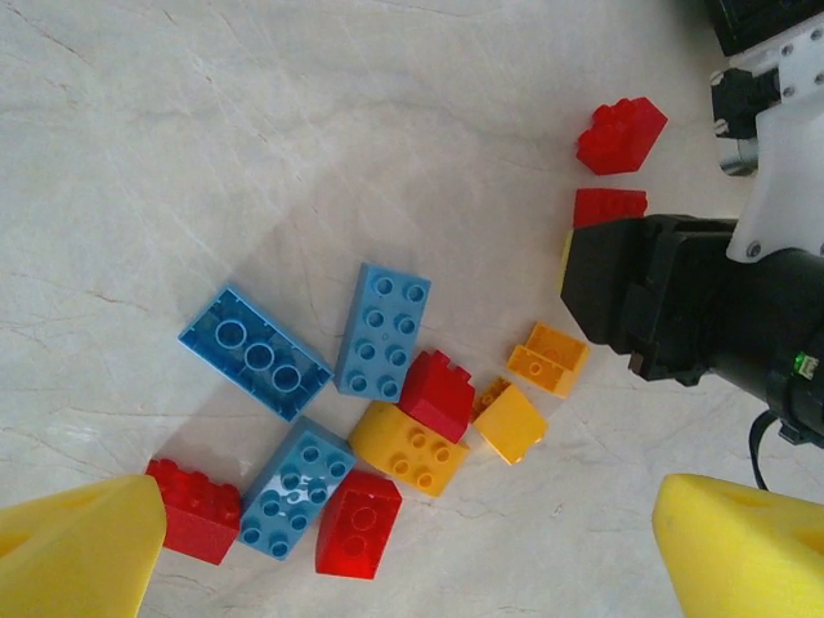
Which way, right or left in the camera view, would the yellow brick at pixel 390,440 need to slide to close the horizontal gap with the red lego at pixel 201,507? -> left
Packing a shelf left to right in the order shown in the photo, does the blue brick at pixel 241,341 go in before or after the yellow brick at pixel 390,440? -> before
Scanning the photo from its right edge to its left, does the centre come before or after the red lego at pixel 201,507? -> before
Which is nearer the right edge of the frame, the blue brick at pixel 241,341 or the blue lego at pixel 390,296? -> the blue lego
